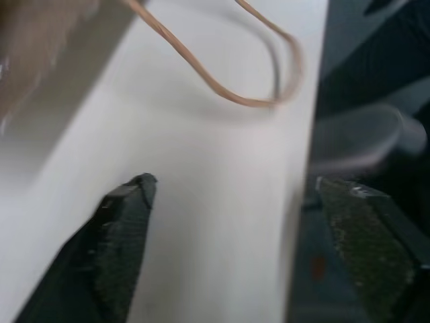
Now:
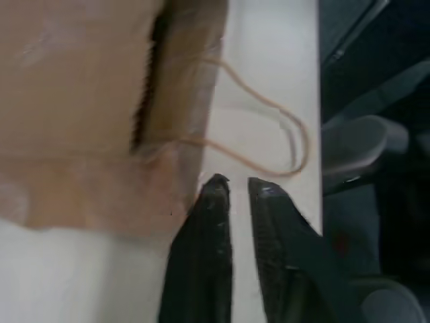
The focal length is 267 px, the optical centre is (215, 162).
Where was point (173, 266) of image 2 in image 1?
on the gripper
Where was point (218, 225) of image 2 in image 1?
on the gripper
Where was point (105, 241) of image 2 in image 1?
out of view
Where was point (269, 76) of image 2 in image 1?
out of view
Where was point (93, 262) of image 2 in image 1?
out of view
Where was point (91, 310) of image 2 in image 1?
out of view
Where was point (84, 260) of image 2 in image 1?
out of view
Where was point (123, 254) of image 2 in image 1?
out of view
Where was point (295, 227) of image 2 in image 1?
on the gripper
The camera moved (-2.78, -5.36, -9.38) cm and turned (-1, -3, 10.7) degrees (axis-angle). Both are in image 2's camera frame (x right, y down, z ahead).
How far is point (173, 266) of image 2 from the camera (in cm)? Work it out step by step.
In image 1: it moves with the camera, so can't triangulate
Estimated depth: about 6.2 cm
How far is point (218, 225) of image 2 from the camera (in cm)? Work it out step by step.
In image 1: it moves with the camera, so can't triangulate
Estimated depth: about 6.8 cm
